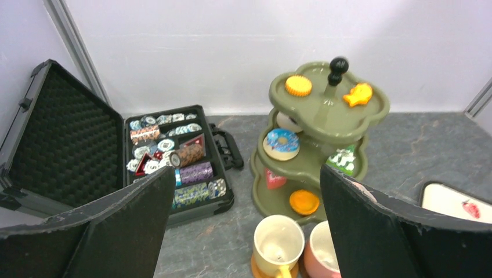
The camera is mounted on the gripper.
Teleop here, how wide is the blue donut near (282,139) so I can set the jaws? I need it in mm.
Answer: 61 millimetres
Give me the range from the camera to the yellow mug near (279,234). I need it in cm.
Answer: 44 centimetres
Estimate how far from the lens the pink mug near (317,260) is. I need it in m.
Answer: 0.38 metres
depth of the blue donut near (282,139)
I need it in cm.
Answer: 48 centimetres
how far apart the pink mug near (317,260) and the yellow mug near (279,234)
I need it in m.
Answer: 0.08 metres
